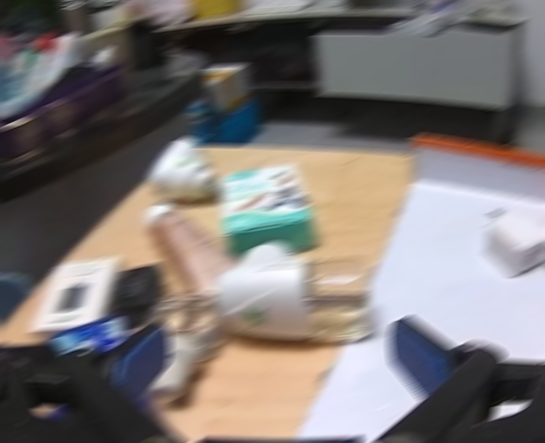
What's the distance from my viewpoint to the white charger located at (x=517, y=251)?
Roughly 26.3 centimeters.
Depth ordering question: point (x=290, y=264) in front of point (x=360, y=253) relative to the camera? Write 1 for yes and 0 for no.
1
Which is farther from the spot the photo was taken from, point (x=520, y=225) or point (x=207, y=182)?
Point (x=207, y=182) is the farther one.
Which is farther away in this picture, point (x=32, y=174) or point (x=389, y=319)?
My answer is point (x=32, y=174).
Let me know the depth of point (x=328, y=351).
Point (x=328, y=351) sits about 24.8 centimeters away.
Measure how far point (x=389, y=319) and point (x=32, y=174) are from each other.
About 42.4 centimeters.
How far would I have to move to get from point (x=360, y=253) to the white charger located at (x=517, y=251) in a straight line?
About 12.4 centimeters.
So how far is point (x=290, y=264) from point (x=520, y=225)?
Looks like 18.4 centimeters.
